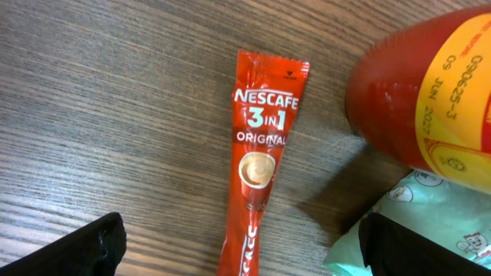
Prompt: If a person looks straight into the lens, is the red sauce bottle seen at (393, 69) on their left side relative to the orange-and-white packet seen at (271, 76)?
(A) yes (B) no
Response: (A)

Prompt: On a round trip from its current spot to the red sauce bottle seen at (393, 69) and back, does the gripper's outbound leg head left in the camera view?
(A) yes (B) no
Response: (B)

